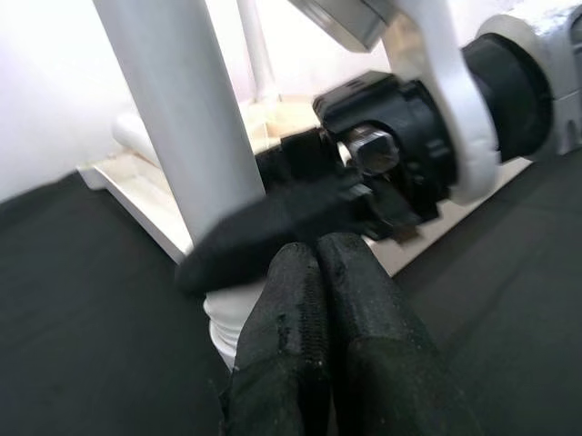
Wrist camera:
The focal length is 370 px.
The estimated depth of point (441, 29) from the camera is 10.3 cm.
Out of point (326, 322) and point (397, 267), closest to the camera is point (326, 322).
The camera sees point (176, 335) at a depth of 23.2 cm.
The camera is separated from point (242, 246) by 11.2 cm.
Point (105, 180) appears at a camera distance of 44.0 cm.
From the lens, point (404, 178) is about 12.1 cm away.
